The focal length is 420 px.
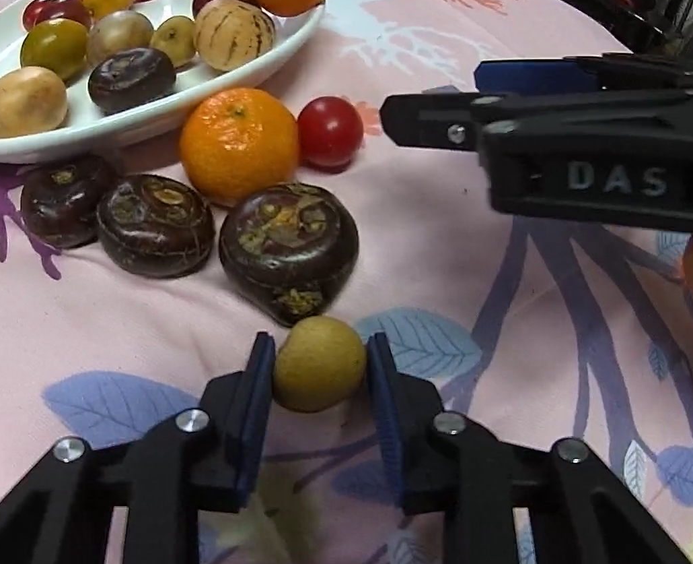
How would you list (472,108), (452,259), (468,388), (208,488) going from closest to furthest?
(208,488) < (472,108) < (468,388) < (452,259)

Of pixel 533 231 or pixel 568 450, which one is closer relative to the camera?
pixel 568 450

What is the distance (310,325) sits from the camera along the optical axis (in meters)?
0.116

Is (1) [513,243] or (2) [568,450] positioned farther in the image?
(1) [513,243]

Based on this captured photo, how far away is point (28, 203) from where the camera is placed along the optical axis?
0.117m

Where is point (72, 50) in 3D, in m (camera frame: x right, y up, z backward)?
(-0.145, 0.119, -0.158)

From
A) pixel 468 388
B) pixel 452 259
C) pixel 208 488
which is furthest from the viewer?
pixel 452 259

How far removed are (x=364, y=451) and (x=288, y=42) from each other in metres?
0.163

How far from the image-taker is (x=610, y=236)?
0.574 ft

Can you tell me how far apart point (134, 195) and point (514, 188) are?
112mm

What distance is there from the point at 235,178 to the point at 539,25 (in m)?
0.299

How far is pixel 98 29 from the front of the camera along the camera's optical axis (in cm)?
15.6

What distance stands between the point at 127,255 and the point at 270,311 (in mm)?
49

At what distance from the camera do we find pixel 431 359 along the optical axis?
13.6 cm

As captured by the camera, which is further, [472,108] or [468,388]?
[468,388]

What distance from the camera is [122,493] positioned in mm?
67

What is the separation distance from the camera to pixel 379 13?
0.247 m

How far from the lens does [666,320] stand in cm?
15.3

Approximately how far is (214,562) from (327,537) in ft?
0.108

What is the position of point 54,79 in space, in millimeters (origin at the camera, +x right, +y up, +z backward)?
(-134, 90, -138)

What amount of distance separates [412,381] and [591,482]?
52mm

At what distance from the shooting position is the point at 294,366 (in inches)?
4.37

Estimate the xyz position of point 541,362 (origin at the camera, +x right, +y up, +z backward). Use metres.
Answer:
(0.071, -0.031, -0.138)
